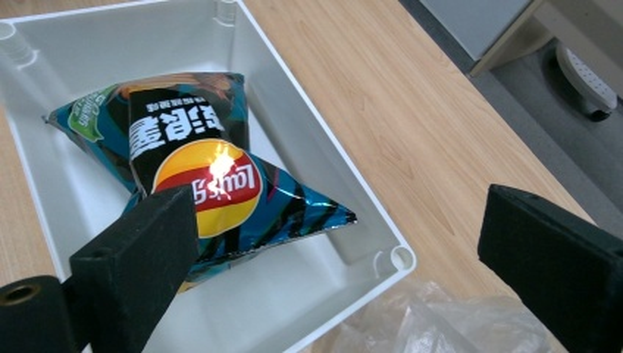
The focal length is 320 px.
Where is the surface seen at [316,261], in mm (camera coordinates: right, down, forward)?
(5, 75, 282)

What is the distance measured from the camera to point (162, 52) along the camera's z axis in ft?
1.00

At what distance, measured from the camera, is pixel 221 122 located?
0.20 m

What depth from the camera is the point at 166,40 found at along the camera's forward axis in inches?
11.72

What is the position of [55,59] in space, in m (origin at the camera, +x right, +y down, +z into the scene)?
(-0.208, -0.095, 0.258)

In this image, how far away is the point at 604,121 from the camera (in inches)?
58.63

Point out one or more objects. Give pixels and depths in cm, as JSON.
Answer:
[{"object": "glossy blue-and-black foil chip bag", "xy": [199, 177], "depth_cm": 17.4}]

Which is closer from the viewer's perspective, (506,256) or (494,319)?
(506,256)

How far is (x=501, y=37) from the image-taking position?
1.24m

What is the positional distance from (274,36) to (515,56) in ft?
5.05

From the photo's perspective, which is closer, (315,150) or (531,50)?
(315,150)

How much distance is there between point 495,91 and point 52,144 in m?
1.57

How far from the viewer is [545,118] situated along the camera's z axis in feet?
4.58

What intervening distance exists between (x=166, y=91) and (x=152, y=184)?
0.07m

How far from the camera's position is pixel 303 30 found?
41.8cm

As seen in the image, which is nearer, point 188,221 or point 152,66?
point 188,221

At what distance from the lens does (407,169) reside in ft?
1.16

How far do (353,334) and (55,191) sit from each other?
0.822 feet
